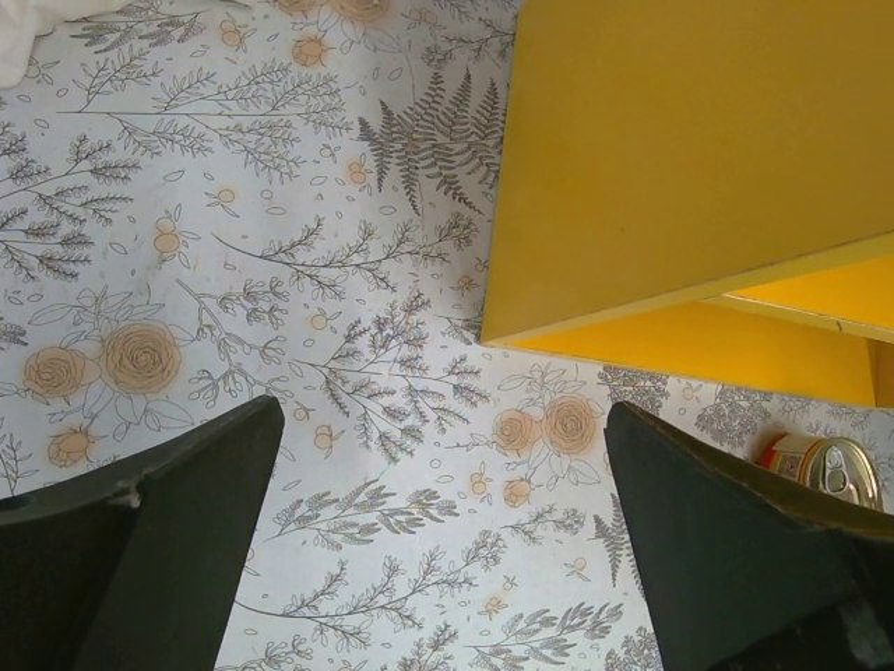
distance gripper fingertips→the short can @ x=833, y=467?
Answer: The separation between the fingertips and the short can @ x=833, y=467 measures 35.6 centimetres.
